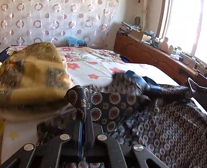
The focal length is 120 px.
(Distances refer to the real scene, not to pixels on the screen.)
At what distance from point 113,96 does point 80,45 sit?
191.8cm

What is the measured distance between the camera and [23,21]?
4.501 ft

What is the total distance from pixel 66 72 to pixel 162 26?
215.2 centimetres

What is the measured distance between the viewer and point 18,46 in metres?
1.028

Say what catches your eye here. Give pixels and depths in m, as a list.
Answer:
- brown blanket (30, 80): 0.204 m

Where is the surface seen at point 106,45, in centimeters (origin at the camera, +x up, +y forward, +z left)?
(78.8, 232.3, -7.6)

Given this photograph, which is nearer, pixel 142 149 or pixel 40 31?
pixel 142 149

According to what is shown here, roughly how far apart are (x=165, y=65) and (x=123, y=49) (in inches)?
37.11

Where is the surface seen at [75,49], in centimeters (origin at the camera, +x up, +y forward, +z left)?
(42.5, 137.6, 33.8)

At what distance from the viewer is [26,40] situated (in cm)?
157.8

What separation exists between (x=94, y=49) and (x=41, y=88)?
143.6 centimetres

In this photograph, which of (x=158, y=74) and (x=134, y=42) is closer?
(x=158, y=74)

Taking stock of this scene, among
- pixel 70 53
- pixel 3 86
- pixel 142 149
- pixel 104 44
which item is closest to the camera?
pixel 142 149

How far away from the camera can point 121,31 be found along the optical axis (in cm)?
219.5

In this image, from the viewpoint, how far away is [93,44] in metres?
2.191

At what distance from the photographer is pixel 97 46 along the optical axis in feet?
7.360

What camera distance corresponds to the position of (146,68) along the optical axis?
1.827 ft

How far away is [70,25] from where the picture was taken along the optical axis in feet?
5.989
